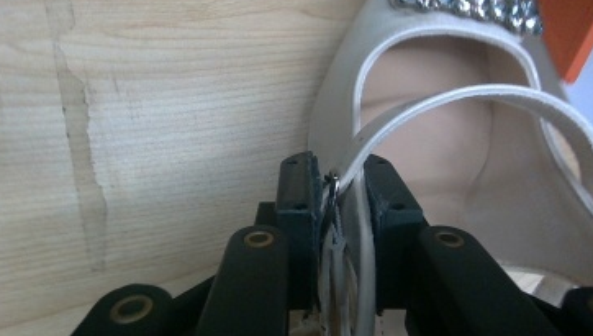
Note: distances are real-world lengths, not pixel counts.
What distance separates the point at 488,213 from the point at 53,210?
0.168 m

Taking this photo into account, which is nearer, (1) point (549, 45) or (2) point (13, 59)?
(2) point (13, 59)

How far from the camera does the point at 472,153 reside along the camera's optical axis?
15.9cm

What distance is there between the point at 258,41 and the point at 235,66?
0.016 meters

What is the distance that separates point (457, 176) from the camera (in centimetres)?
15.3

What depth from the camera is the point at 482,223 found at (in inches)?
5.70

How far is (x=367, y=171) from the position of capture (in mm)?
94

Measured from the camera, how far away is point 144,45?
0.147m

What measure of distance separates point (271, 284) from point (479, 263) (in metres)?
0.038

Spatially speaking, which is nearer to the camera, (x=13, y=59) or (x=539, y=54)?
(x=13, y=59)

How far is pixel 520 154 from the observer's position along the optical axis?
15.0cm

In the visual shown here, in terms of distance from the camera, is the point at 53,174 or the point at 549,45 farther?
the point at 549,45

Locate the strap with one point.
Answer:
(462, 92)

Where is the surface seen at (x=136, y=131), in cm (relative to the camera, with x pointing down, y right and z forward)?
(-1.4, -6.2, 13.8)

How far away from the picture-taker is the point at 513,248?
135mm

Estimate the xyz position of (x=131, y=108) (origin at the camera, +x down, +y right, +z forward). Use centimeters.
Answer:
(-2.3, -6.5, 14.0)

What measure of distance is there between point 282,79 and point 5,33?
0.359ft

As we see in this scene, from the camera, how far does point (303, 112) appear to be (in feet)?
0.497
